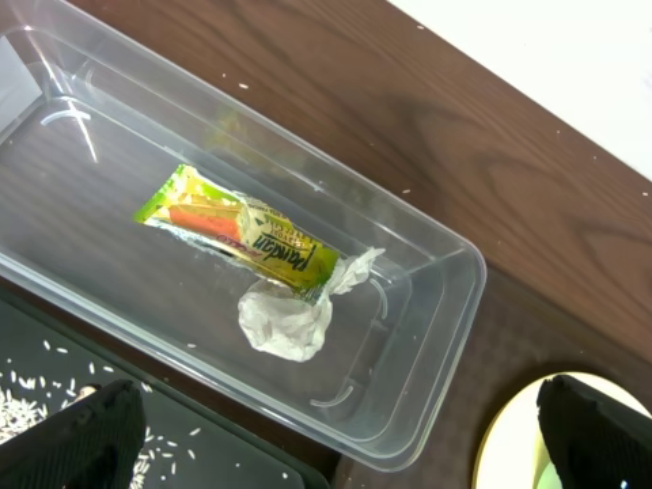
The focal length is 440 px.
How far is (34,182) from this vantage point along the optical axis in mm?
302

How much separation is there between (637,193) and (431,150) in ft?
0.76

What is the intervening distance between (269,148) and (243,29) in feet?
0.59

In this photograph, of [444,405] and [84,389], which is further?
[444,405]

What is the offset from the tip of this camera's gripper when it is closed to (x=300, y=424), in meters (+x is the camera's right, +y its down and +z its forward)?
(-0.016, 0.066, 0.150)

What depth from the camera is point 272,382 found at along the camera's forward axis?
0.30 m

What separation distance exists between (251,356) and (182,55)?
0.25m

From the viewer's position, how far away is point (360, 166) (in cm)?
37.2

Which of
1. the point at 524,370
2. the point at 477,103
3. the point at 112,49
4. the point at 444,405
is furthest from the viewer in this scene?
the point at 477,103

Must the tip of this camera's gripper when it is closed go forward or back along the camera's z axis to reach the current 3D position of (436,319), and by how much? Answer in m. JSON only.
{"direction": "forward", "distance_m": 0.171}

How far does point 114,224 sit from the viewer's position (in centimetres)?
30.8

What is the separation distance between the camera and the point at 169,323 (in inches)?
11.74

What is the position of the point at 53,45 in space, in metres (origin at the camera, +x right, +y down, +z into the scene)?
(-0.165, -0.121, 0.270)

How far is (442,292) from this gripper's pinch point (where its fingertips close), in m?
0.19

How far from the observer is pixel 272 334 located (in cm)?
28.8

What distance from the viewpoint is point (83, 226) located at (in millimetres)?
303

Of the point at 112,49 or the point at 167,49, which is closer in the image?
the point at 112,49

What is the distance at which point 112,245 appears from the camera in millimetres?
304

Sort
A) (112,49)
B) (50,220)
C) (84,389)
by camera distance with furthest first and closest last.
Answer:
(50,220), (84,389), (112,49)

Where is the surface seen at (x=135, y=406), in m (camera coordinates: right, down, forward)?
(-0.040, 0.034, 0.094)

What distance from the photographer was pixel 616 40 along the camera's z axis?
0.36 meters

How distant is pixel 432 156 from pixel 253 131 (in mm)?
192

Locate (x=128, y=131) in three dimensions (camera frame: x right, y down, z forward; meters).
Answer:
(-0.145, -0.083, 0.327)

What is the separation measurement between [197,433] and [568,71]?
43.2 cm

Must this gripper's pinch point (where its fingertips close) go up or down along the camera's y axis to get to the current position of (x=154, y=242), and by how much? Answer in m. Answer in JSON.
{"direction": "up", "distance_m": 0.035}

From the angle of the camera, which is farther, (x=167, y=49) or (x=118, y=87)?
(x=167, y=49)

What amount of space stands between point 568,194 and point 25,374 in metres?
0.46
